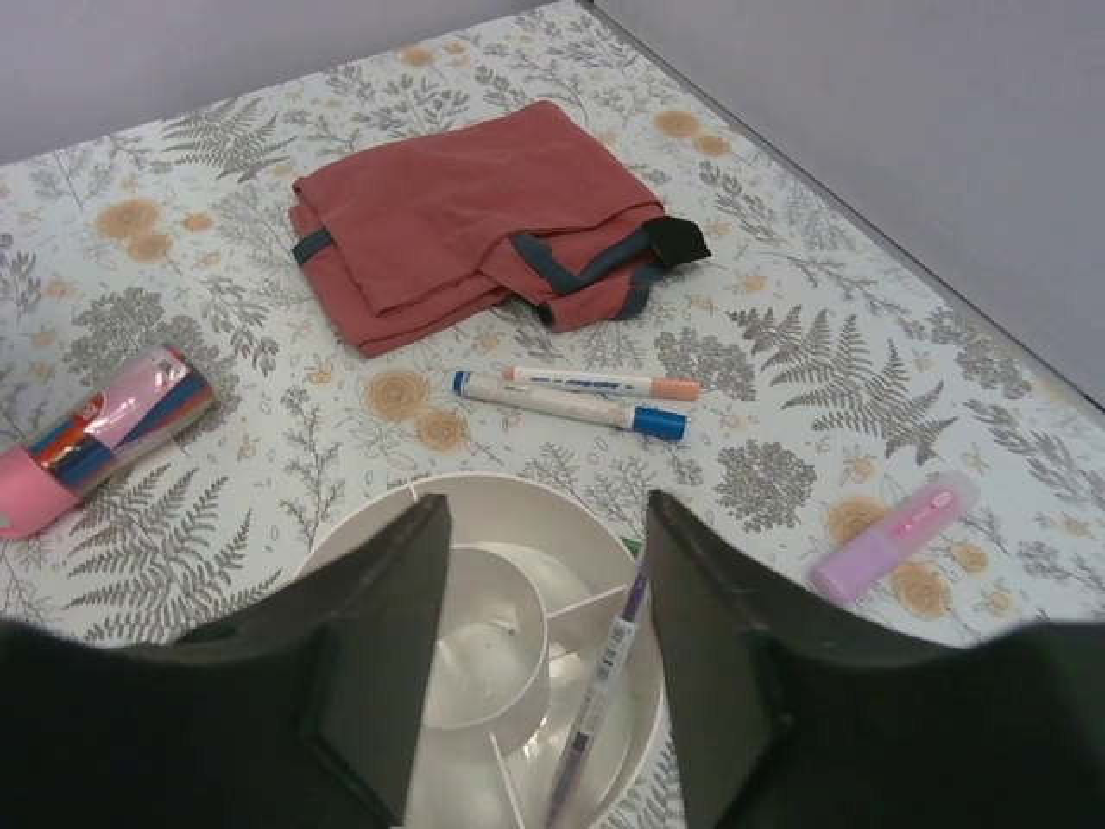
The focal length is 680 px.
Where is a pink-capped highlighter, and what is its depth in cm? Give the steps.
Location: (945, 499)
Edges: (883, 519), (908, 554)
Size in the image = sqrt((908 - 883)**2 + (554 - 519)**2) = 43 px
True size ~ 2.2 cm
Distance = focal length * true size / size in the image = 680 * 2.2 / 43 = 34.8 cm
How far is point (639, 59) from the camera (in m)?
0.642
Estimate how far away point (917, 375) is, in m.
0.440
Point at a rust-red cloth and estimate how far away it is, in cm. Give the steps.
Location: (420, 232)
Edges: (310, 282), (649, 190)
Size in the image = sqrt((649 - 310)**2 + (282 - 190)**2) = 351 px
True size ~ 24.7 cm
Distance = focal length * true size / size in the image = 680 * 24.7 / 351 = 47.9 cm
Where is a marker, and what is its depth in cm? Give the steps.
Location: (639, 418)
Edges: (455, 382), (683, 428)
Size in the image = sqrt((683 - 455)**2 + (428 - 382)**2) = 233 px
True size ~ 14.0 cm
Distance = focal length * true size / size in the image = 680 * 14.0 / 233 = 40.9 cm
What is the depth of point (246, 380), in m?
0.431
